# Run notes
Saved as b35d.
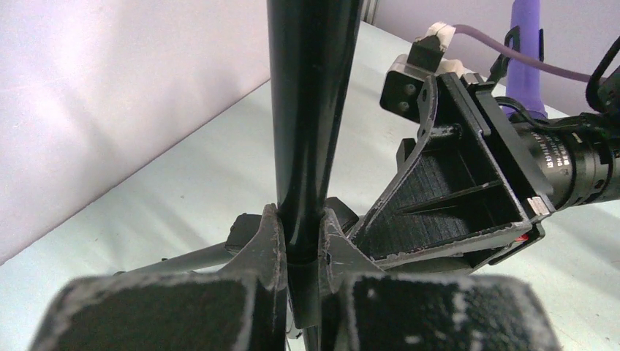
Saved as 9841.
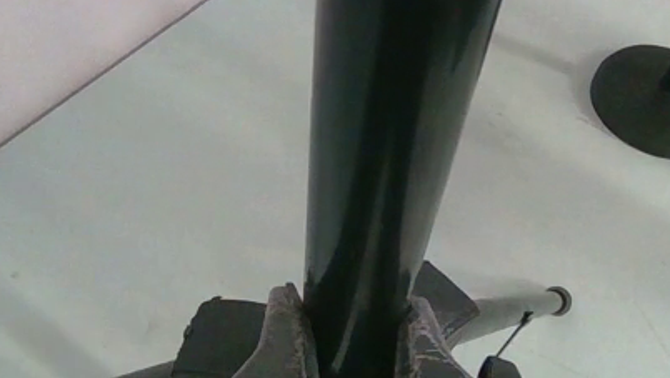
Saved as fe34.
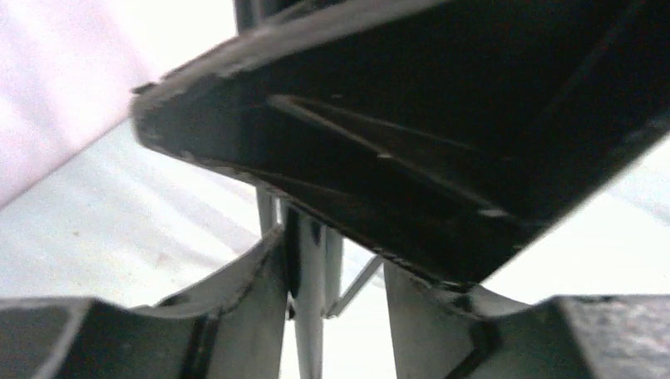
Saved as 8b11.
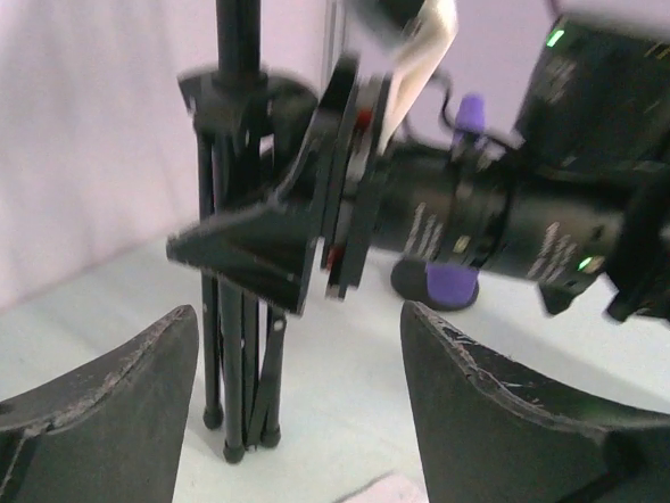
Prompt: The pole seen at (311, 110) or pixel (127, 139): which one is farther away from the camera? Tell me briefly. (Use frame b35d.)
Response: It would be pixel (127, 139).

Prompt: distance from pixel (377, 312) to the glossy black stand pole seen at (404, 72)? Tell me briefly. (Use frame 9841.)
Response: It comes to 4.6 cm.

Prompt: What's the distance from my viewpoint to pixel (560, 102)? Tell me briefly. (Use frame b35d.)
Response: Somewhere near 64.1 cm.

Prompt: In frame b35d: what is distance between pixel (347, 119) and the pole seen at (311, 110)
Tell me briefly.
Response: It comes to 50.2 cm.

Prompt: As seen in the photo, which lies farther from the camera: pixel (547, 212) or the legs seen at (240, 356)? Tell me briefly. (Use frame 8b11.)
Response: The legs seen at (240, 356) is farther.

